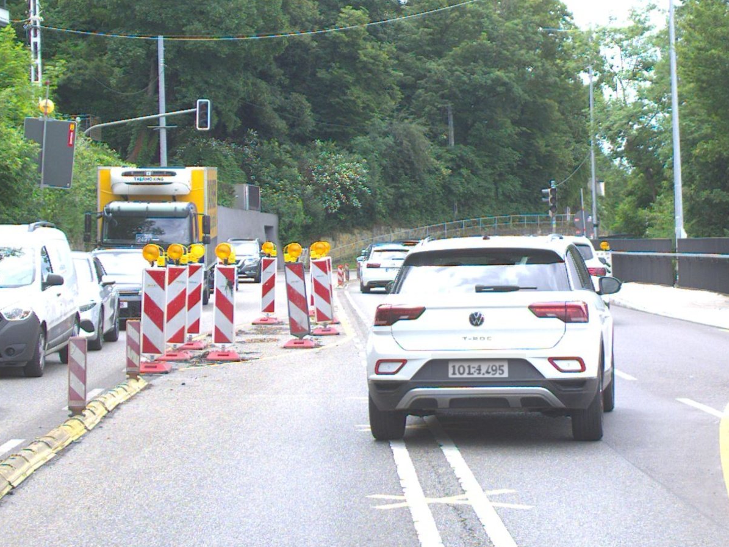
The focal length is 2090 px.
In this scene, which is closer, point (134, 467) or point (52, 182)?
point (134, 467)

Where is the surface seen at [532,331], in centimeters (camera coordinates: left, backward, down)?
(-118, -1462, 40)

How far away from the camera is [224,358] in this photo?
27.8m

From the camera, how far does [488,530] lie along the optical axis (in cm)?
1119

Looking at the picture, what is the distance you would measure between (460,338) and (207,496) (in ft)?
8.90

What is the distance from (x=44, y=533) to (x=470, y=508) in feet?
8.39

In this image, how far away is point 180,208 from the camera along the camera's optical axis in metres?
48.6

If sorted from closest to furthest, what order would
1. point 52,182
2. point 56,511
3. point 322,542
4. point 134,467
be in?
point 322,542 → point 56,511 → point 134,467 → point 52,182

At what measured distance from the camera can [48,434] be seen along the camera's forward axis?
666 inches

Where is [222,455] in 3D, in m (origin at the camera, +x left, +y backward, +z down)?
(1.04, -15.32, 1.32)

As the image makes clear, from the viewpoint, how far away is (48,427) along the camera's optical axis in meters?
17.6

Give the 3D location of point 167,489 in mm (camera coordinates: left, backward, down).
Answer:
(1233, -13075, 1342)

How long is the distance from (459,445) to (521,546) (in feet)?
16.7

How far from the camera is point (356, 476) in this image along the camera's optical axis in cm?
1392

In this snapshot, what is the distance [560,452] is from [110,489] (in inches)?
142

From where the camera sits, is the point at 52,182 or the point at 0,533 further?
the point at 52,182

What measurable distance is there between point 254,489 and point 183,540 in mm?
2458

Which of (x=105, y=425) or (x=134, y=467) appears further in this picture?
(x=105, y=425)

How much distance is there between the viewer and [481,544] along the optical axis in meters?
10.8

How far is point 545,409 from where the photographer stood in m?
14.7

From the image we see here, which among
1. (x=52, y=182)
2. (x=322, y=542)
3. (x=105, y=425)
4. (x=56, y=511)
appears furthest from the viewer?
(x=52, y=182)

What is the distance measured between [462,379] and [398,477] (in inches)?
53.6

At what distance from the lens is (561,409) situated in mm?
14665
